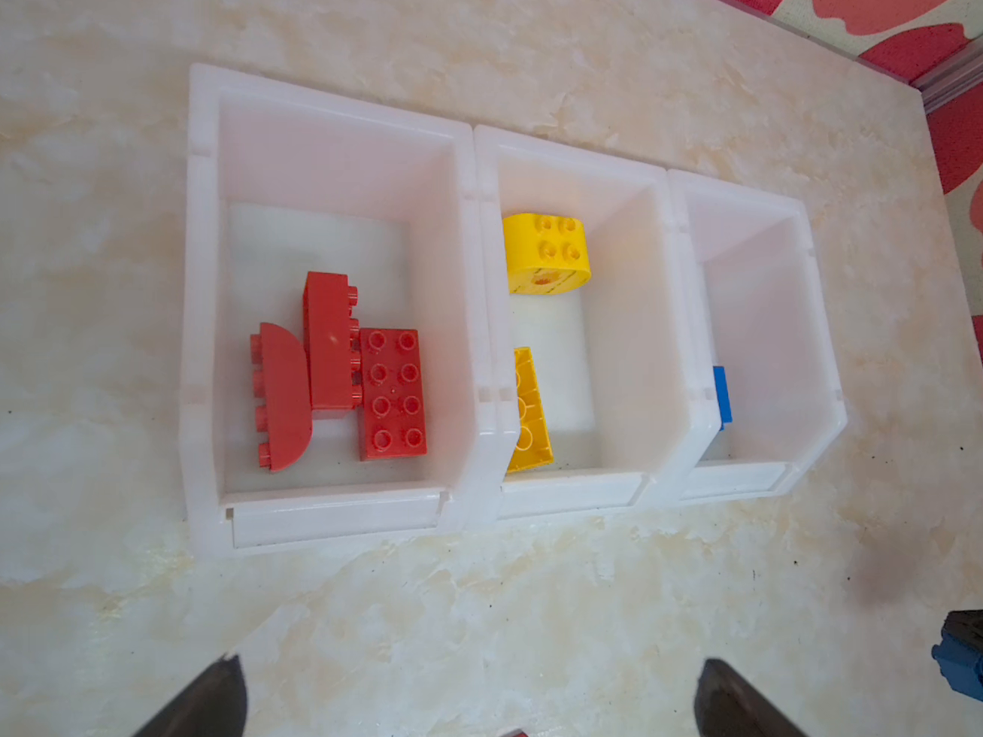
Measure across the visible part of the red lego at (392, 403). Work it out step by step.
True size: about 6.4 cm
Endpoints: (391, 329), (394, 457)
Apparent size = sqrt((394 - 391)^2 + (457 - 329)^2) = 128 px
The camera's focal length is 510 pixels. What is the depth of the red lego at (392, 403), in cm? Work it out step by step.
Distance = focal length * true size / apparent size = 510 * 6.4 / 128 = 25.5 cm
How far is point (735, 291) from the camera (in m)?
0.373
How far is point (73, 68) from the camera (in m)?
0.253
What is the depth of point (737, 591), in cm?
35.7
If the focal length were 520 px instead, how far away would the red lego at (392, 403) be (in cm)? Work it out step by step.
Distance = focal length * true size / apparent size = 520 * 6.4 / 128 = 26.0 cm
